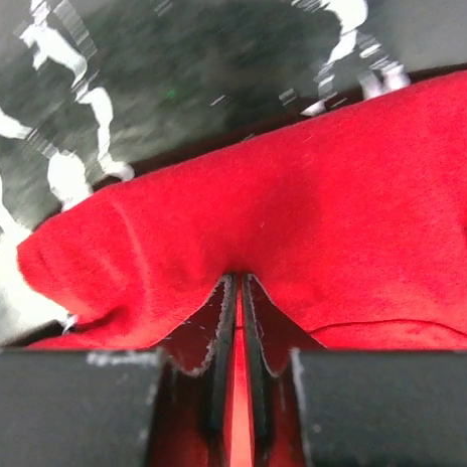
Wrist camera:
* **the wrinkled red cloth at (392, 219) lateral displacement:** 5.1cm to the right
